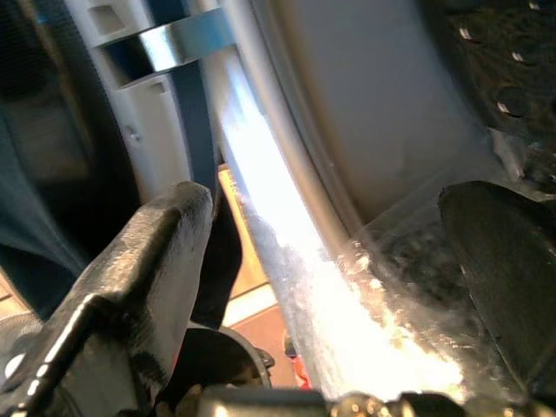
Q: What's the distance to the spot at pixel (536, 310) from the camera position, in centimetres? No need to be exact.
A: 7 cm
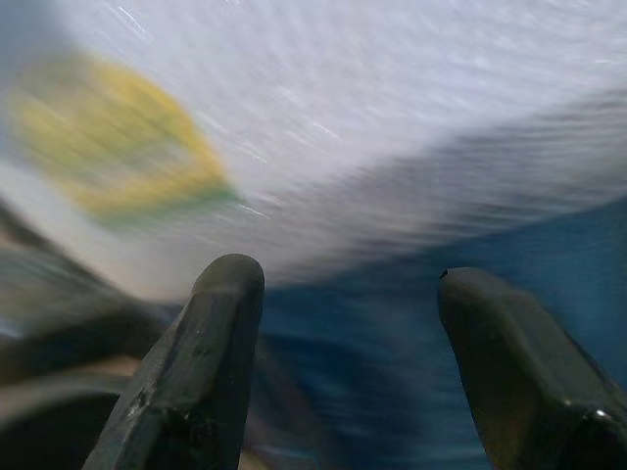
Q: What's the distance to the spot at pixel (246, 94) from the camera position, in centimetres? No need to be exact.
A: 15 cm
